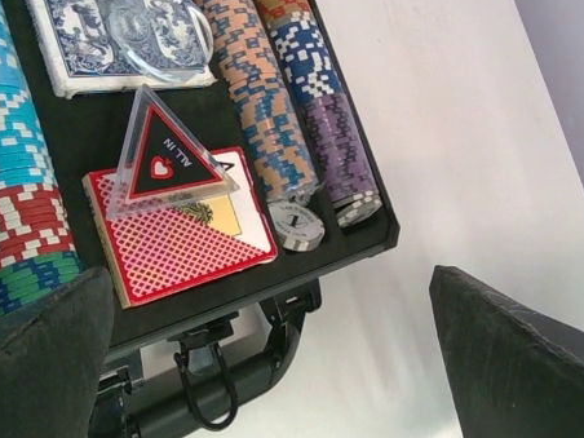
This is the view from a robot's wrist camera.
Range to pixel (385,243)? 38.1 cm
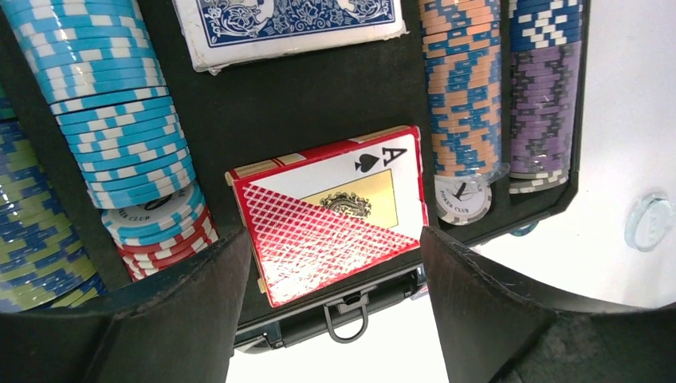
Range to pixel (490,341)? 8.1 cm
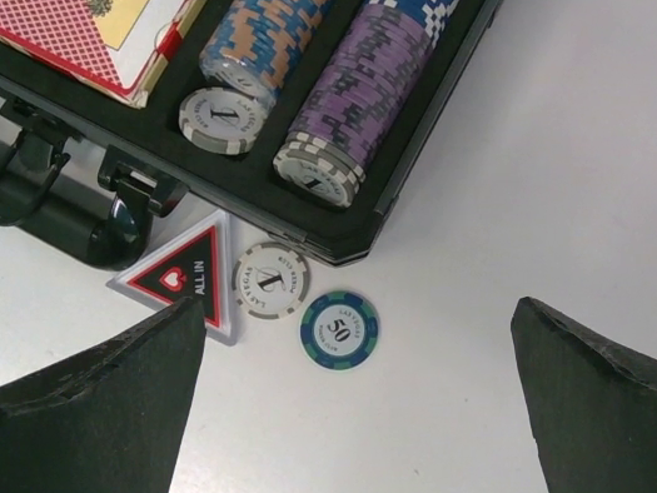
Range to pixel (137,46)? 24.5 cm
